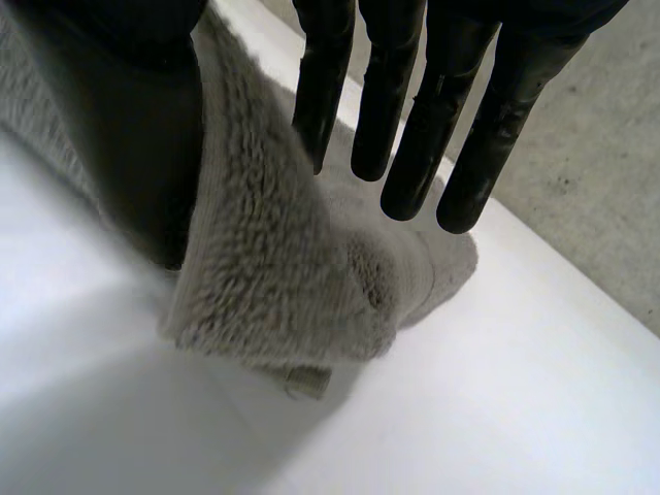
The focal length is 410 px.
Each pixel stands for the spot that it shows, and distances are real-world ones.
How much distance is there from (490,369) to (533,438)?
0.136ft

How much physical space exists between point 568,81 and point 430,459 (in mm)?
529

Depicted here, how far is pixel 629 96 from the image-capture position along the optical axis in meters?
0.486

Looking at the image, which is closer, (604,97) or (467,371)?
(467,371)

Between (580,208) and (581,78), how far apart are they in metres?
0.165

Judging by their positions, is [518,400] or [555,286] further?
[555,286]

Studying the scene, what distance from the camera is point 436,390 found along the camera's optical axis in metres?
0.208

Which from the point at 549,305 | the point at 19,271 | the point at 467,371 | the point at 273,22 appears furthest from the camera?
the point at 273,22

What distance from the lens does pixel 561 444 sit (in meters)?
0.220

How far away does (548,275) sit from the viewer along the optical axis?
448mm

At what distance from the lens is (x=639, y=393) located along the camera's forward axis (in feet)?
1.091

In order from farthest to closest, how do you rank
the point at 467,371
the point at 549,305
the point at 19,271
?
1. the point at 549,305
2. the point at 467,371
3. the point at 19,271

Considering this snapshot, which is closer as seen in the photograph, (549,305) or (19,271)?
(19,271)

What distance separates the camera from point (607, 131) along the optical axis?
504 mm

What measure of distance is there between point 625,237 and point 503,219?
0.505 ft

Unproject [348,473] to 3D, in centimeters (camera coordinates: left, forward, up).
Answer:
(-0.8, 15.2, -8.6)

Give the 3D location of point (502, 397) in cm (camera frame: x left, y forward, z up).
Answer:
(-9.9, 22.6, -8.6)

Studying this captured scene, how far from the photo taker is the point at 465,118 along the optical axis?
59.4 cm

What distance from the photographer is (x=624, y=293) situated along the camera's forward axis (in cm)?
52.8

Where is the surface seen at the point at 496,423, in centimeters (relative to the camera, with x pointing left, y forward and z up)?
(-8.8, 20.8, -9.2)

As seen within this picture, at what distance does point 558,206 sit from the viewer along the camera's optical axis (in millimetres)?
551

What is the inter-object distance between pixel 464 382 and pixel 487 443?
3.4 centimetres

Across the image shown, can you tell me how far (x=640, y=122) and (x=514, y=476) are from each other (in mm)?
489
